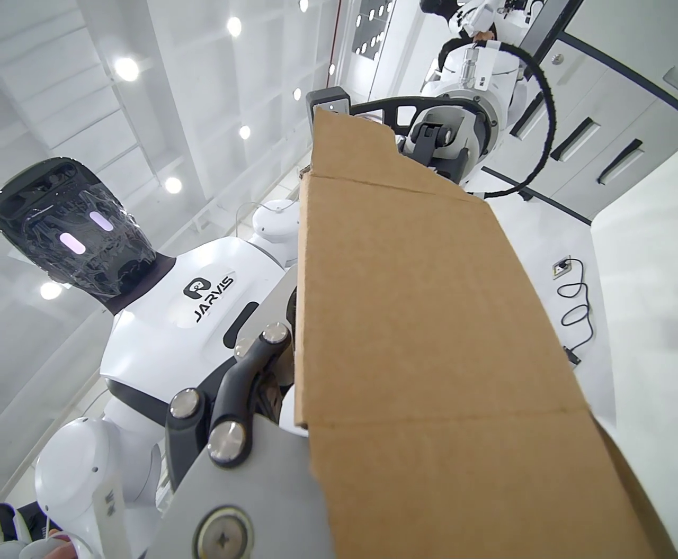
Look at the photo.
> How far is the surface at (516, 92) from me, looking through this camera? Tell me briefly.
From the lens, the surface at (516, 92) is about 9.9 in away.
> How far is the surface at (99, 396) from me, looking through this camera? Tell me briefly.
From the lens, the surface at (99, 396) is about 158.5 in away.
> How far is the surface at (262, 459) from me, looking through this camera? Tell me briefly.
From the lens, the surface at (262, 459) is about 2.2 in away.
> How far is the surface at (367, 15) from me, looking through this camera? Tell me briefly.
From the lens, the surface at (367, 15) is about 207.0 in away.
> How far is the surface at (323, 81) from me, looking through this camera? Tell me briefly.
From the lens, the surface at (323, 81) is about 238.4 in away.
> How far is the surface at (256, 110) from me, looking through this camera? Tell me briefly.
From the lens, the surface at (256, 110) is about 191.0 in away.
